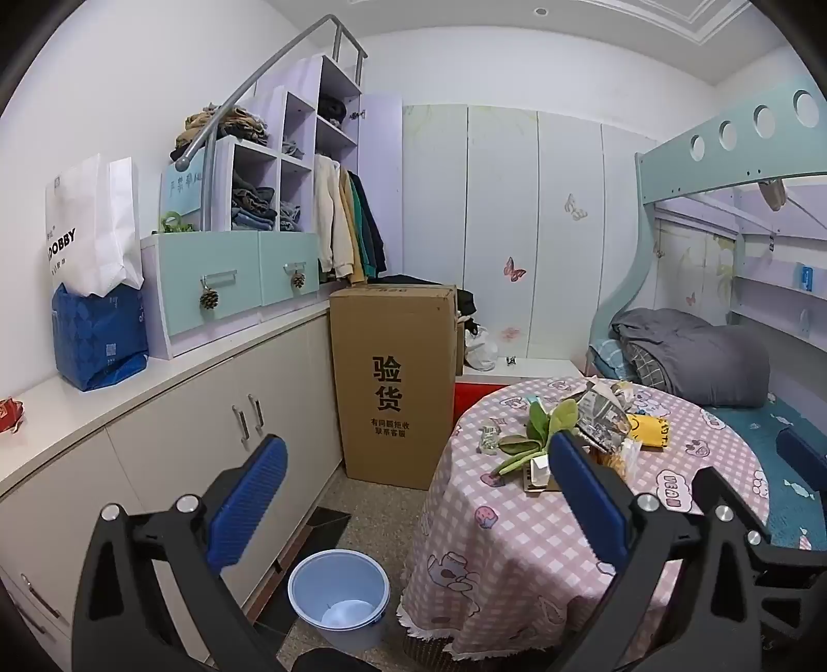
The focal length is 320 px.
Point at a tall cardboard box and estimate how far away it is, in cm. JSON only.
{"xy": [392, 334], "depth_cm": 110.4}
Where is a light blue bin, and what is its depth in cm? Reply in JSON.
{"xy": [337, 591], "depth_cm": 69.1}
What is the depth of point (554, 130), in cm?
136.1
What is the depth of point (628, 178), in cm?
134.3
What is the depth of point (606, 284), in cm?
155.0
